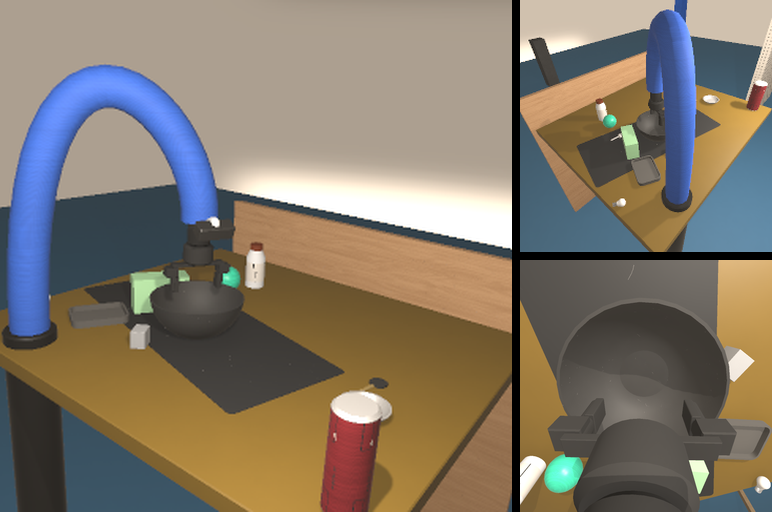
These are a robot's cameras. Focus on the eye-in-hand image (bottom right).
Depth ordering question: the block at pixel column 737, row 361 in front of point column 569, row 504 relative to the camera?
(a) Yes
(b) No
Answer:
(a) Yes
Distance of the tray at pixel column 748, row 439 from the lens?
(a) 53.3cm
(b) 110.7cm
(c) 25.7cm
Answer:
(c) 25.7cm
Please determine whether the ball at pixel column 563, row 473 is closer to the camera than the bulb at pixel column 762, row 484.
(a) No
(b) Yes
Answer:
(b) Yes
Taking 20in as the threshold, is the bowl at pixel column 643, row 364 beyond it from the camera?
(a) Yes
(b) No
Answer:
(b) No
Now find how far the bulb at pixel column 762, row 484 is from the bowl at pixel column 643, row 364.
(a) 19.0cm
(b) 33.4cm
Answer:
(b) 33.4cm
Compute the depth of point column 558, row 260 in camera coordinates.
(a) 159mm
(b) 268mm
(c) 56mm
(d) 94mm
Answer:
(a) 159mm
